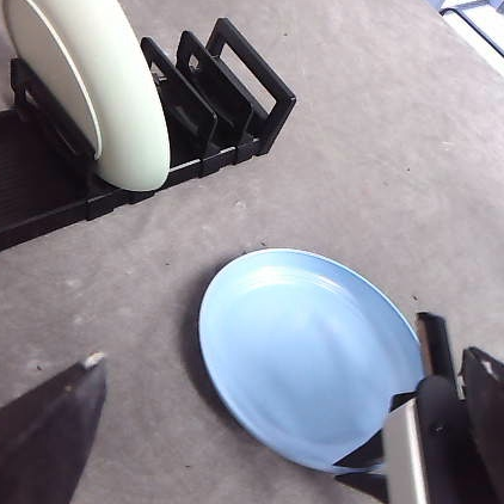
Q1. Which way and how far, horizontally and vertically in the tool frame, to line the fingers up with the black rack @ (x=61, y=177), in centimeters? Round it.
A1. left 19 centimeters; down 4 centimeters

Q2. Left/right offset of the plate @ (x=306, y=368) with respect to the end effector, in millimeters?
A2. right 16 millimeters

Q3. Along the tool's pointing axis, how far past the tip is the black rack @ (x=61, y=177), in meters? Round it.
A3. 0.33 meters

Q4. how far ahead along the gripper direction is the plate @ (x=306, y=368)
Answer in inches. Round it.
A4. 11 inches

